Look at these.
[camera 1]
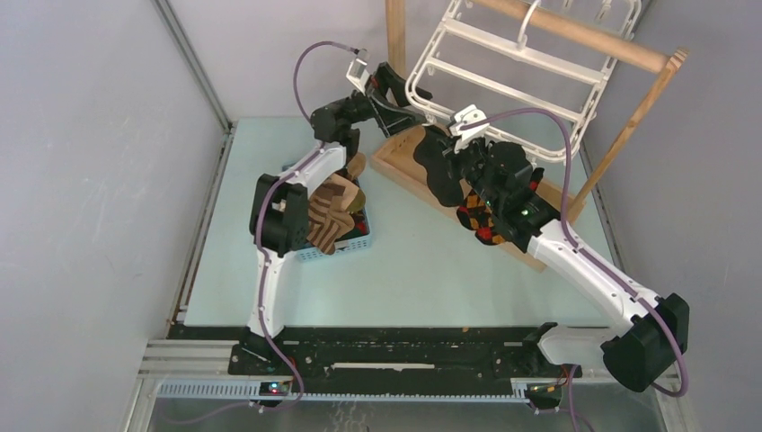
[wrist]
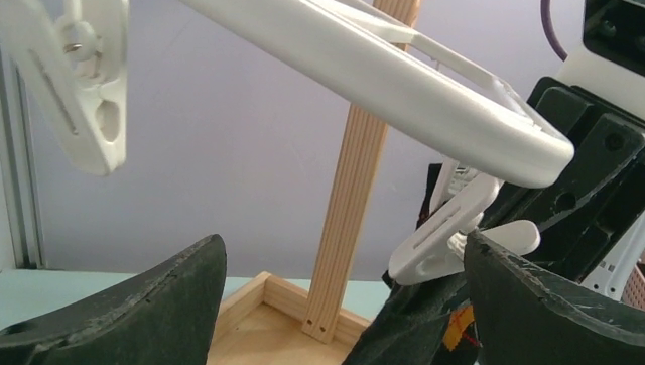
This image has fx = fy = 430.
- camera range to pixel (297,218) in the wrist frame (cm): 78.5
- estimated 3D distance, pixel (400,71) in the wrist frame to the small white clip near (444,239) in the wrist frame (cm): 10.0
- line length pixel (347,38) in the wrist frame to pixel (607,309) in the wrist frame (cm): 7.2
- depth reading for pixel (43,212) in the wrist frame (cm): 71.3
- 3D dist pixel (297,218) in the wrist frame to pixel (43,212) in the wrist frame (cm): 40.7
